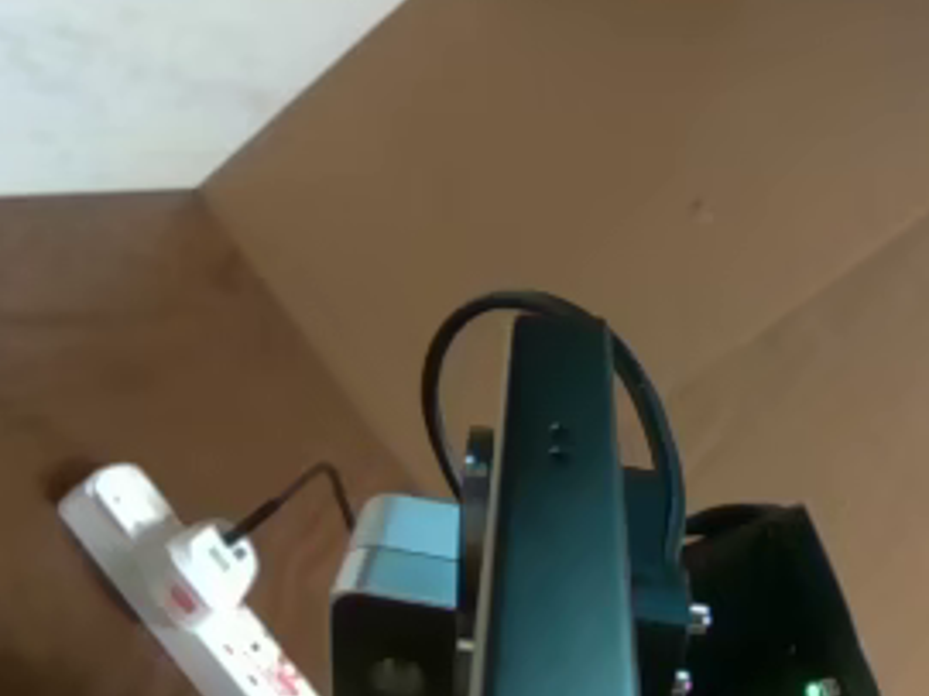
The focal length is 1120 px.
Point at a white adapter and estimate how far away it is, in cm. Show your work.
Position in the image: (183, 574)
Edges: (167, 643), (254, 571)
Span in the image = sqrt((254 - 167)^2 + (643 - 571)^2) = 113 px
Actual span ≈ 6.2 cm
Distance from the camera = focal length * actual span / span in the image = 1120 * 6.2 / 113 = 61.5 cm
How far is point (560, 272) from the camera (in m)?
0.97
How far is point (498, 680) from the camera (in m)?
0.08
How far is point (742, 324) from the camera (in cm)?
93.7
